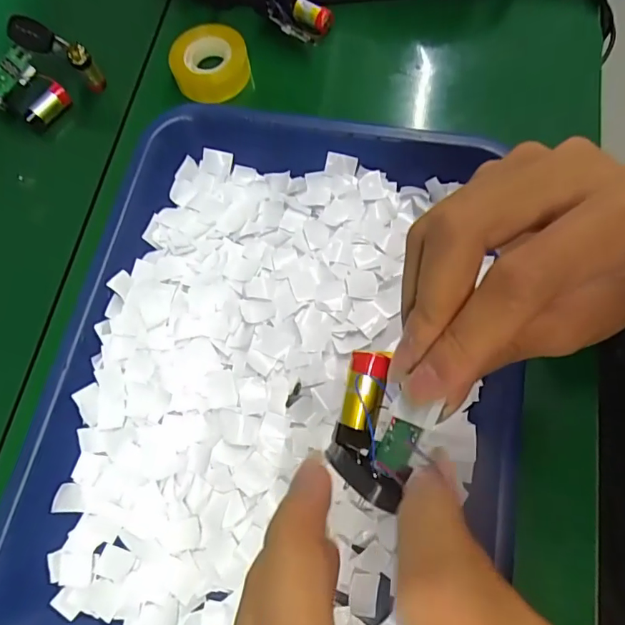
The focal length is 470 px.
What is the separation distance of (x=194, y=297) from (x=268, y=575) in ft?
0.64

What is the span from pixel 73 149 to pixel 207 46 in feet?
0.45

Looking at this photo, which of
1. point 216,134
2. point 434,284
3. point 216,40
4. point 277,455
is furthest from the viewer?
point 216,40

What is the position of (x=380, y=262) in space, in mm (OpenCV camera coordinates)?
(41, -30, 281)

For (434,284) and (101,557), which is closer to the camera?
(434,284)

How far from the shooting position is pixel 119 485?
0.26m

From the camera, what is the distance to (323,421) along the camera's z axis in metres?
0.26

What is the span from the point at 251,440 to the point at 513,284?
17.4 cm

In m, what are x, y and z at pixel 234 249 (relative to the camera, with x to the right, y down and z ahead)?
(-0.048, -0.038, 0.288)

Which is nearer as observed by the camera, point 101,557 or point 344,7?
point 101,557

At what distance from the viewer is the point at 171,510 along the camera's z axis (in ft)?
0.84

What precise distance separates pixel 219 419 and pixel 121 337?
0.249 ft

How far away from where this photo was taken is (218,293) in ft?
0.90

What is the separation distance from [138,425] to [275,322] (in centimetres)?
9.7

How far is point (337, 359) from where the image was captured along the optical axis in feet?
0.86

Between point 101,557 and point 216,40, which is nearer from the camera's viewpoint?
point 101,557

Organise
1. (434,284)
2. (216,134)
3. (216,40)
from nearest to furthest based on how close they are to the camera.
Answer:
(434,284) → (216,134) → (216,40)

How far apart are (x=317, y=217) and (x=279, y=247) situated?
0.125ft

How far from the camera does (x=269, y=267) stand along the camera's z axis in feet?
0.91

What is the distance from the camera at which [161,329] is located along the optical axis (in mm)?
272

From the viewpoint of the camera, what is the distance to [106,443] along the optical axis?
0.872 ft

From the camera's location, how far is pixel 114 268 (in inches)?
11.12

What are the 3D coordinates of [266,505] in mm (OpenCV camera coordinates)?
(-25, 104, 253)
